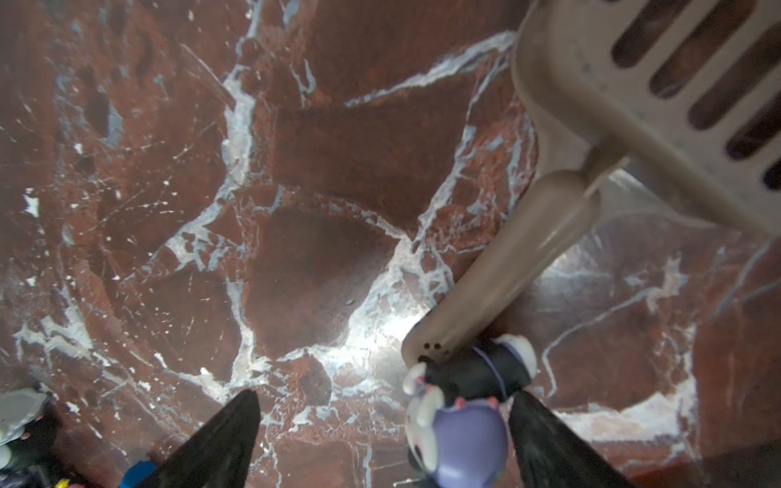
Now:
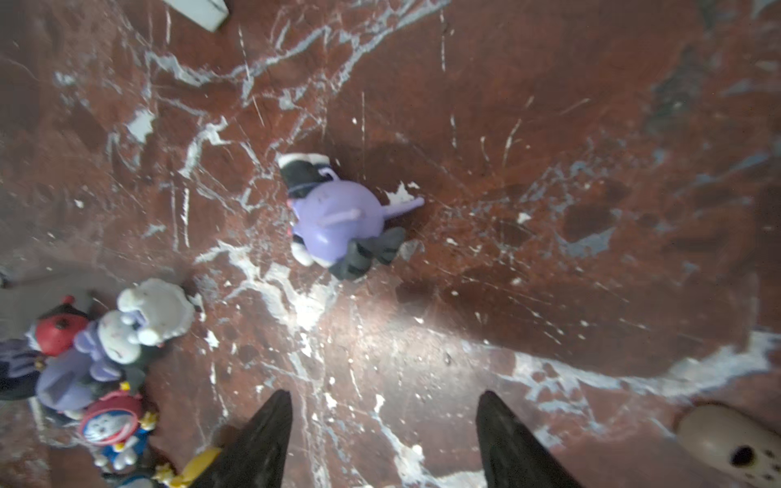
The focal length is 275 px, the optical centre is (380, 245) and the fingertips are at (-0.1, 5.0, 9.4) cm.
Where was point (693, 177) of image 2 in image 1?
[100, 18]
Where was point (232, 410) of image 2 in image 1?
[124, 447]
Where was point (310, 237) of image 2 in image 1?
out of view
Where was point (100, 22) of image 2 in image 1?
out of view
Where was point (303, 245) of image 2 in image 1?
out of view
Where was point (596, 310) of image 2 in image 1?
[161, 166]
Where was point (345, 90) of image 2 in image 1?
out of view
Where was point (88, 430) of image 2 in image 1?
out of view
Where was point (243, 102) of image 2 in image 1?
out of view
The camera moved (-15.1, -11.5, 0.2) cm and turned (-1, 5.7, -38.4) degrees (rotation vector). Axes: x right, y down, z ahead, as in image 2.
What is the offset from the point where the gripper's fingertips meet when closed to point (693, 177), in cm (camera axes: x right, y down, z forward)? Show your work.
Same point in image 1: (100, 18)
Lens distortion: small
Without the rotation = (100, 18) rotated by (1, -5.7, 38.4) degrees = (269, -156)
Shift in x = 269 - 693 = -424 px
Pixels from centre = 269 - 380 = -111 px
Depth = (focal length * move right - pixels from centre * move ahead) / shift = (275 * (-15.1) - (-111) * 0.2) / (-424) = (-4152.5 - (-22.2)) / (-424) = -4130.3 / (-424) = 9.7 cm
Right of the camera = (x - centre x) * depth / focal length = (693 - 380) * 9.7 / 275 = 11.0 cm
Down from the camera = (y - centre y) * depth / focal length = (177 - 245) * 9.7 / 275 = -2.4 cm
From the fingertips = (right, down, depth) - fingertips = (11.0, -2.4, 9.7) - (-0.1, 5.0, 9.4) = (11.1, -7.4, 0.3) cm
Between the fingers? no
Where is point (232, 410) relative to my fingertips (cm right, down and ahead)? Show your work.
Same point in image 1: (124, 447)
Lens distortion: small
Without the rotation = (124, 447) rotated by (1, -5.7, 38.4) degrees = (-11, 230)
Shift in x = -11 - 232 = -243 px
Pixels from centre = -11 - 380 = -391 px
Depth = (focal length * move right - pixels from centre * move ahead) / shift = (275 * (-15.1) - (-391) * 0.2) / (-243) = (-4152.5 - (-78.2)) / (-243) = -4074.3 / (-243) = 16.8 cm
Right of the camera ≈ -9.1 cm
Down from the camera ≈ 9.5 cm
From the fingertips = (right, down, depth) - fingertips = (-9.1, 9.5, 16.8) - (-0.1, 5.0, 9.4) = (-9.0, 4.5, 7.4) cm
Between the fingers? no
